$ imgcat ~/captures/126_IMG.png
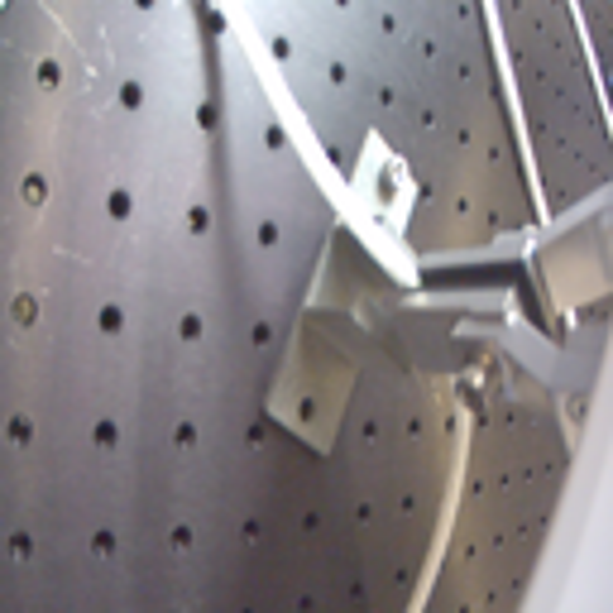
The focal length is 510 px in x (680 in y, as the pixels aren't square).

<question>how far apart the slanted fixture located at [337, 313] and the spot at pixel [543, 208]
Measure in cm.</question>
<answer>16.2cm</answer>
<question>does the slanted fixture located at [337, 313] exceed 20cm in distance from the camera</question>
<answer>nope</answer>
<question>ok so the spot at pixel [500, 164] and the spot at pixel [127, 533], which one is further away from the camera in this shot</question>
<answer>the spot at pixel [500, 164]</answer>
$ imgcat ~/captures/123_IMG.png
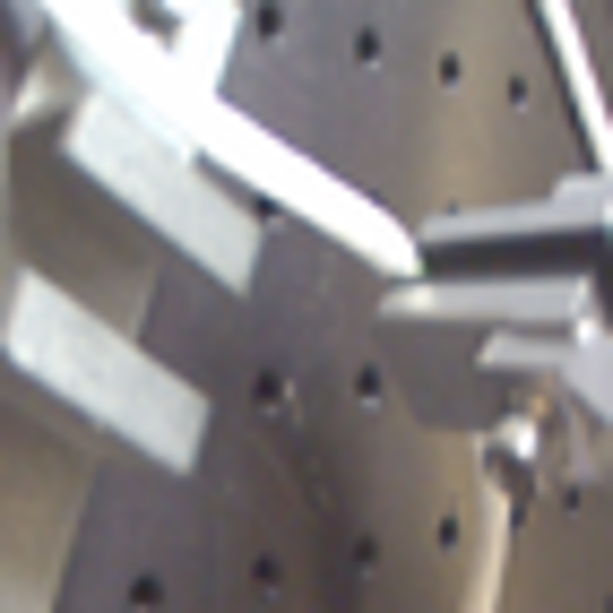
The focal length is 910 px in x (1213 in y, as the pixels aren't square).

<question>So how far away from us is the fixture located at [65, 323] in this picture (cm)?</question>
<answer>10.3cm</answer>
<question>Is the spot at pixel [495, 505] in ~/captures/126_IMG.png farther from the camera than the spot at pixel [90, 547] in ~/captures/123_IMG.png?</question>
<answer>yep</answer>
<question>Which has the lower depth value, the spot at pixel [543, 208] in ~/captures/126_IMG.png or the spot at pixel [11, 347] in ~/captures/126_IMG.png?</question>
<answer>the spot at pixel [11, 347] in ~/captures/126_IMG.png</answer>
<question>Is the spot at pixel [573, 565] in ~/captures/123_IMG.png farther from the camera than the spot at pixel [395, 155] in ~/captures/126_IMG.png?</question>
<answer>yep</answer>
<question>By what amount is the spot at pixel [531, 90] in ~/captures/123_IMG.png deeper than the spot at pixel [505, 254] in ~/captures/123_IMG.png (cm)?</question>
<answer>8.0cm</answer>
